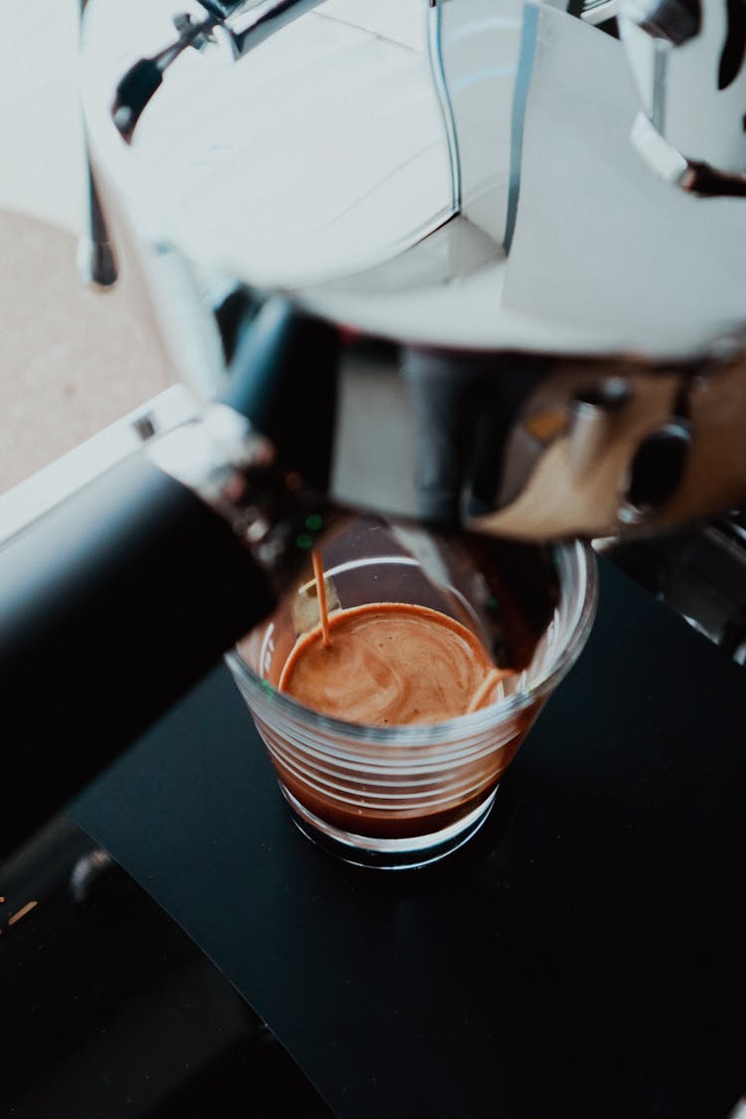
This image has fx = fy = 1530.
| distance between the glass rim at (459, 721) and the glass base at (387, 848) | 65 millimeters |
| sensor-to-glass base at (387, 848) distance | 355 millimeters |
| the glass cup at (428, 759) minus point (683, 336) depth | 100 millimeters |
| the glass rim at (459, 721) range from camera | 302 millimeters |
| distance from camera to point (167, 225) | 225 millimeters |
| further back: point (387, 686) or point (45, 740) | Point (387, 686) |
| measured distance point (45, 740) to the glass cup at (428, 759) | 108 millimeters |
